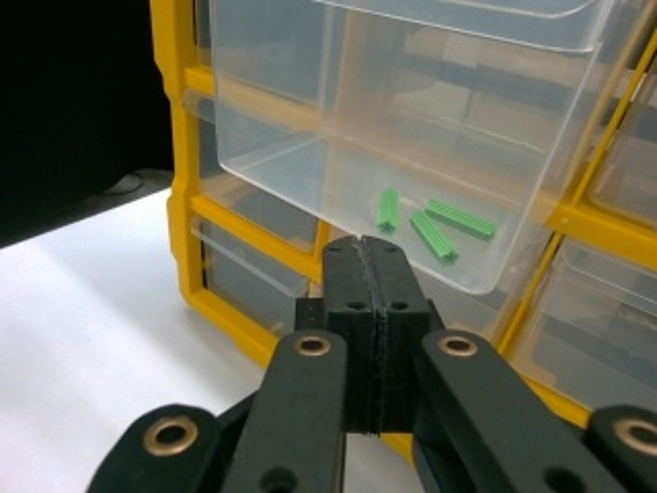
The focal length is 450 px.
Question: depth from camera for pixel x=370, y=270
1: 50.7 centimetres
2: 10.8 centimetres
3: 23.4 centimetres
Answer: 2

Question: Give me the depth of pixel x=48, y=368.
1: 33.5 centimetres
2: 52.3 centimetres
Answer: 1

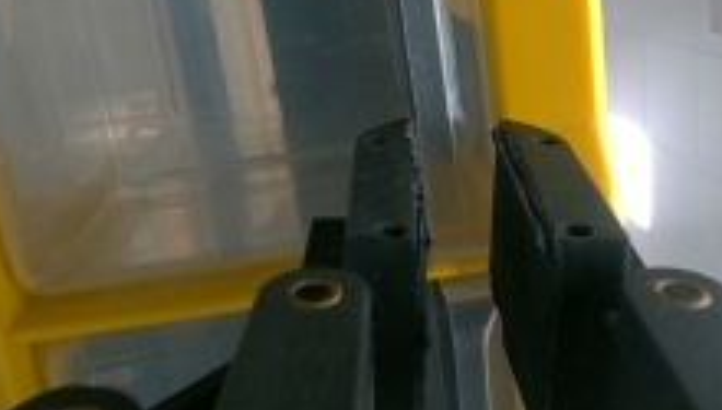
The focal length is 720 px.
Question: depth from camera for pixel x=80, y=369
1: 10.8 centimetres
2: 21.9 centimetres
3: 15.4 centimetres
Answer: 1

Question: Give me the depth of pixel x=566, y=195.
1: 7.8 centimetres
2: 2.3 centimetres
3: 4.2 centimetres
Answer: 1

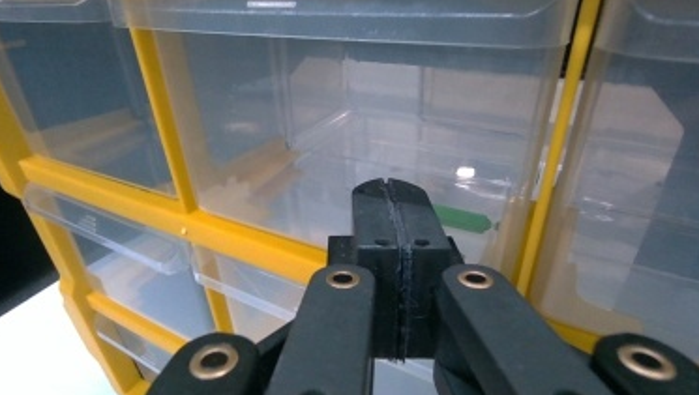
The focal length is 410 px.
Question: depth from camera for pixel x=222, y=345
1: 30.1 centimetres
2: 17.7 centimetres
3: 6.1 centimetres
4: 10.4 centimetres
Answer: 3

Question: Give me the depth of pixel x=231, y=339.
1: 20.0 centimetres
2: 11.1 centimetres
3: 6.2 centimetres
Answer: 3

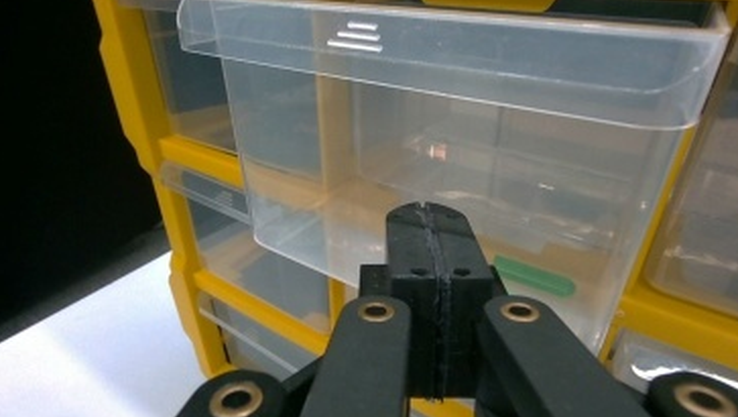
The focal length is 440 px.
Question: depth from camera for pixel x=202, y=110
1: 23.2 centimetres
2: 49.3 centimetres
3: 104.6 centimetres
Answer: 1

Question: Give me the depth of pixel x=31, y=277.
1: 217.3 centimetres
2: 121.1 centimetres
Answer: 2

